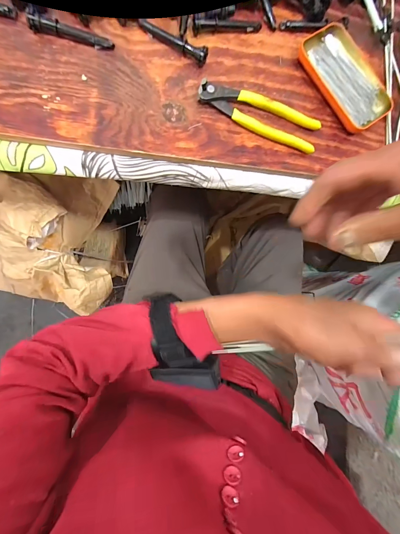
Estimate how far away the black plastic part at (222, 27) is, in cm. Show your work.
Edges: (192, 26), (261, 27)
True size across the view ≈ 9.1 cm
Apparent size = √((261 - 192)² + (27 - 26)²) = 69 px
Focal length ≈ 270 px
Distance from the camera = focal length · true size / apparent size = 270 · 9.1 / 69 = 35.6 cm
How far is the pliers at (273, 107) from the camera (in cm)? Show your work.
Edges: (200, 84), (317, 130)
True size across the view ≈ 16.6 cm
Apparent size = √((317 - 200)² + (130 - 84)²) = 126 px
Distance from the camera = focal length · true size / apparent size = 270 · 16.6 / 126 = 35.6 cm
